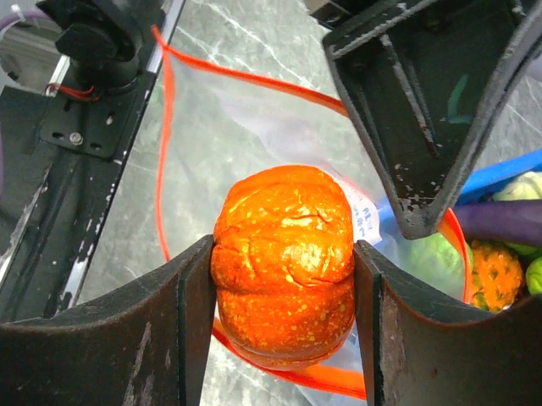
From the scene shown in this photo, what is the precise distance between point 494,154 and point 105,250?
1.820ft

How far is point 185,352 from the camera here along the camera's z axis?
103 millimetres

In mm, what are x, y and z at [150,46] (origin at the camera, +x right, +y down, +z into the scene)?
(-140, -184, 440)

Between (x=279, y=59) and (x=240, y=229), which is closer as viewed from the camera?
(x=240, y=229)

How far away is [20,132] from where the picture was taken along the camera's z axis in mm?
377

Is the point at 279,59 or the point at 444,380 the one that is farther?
the point at 279,59

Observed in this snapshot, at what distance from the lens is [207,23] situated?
1.542 feet

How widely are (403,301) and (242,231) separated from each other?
0.064m

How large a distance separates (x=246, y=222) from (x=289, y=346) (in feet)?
0.144

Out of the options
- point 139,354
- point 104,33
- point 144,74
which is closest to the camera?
point 139,354

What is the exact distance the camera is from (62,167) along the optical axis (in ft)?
1.244

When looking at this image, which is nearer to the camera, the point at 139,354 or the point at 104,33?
the point at 139,354

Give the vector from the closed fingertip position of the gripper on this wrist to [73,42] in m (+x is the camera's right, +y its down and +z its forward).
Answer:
(-0.167, -0.149, 0.161)

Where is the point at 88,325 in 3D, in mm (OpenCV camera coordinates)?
(-31, 21, 65)

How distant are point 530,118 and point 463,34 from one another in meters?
0.615

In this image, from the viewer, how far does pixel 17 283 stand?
347mm

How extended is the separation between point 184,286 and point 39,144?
35.1 cm

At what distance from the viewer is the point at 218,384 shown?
1.212 ft

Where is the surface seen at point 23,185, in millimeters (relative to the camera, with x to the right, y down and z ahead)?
(-233, -16, 365)

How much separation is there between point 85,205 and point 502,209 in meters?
0.416

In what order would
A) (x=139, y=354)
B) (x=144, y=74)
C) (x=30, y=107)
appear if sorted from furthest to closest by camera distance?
(x=144, y=74) > (x=30, y=107) > (x=139, y=354)

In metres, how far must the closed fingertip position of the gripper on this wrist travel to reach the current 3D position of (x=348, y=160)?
0.346

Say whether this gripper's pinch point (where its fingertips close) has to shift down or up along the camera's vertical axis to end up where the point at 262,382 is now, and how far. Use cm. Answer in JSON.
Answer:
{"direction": "down", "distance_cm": 16.7}

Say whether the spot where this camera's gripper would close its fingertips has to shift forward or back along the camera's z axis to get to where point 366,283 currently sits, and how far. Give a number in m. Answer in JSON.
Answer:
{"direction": "back", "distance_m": 0.038}

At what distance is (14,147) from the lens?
1.221 ft

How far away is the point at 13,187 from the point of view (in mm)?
363

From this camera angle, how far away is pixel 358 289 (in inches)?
5.04
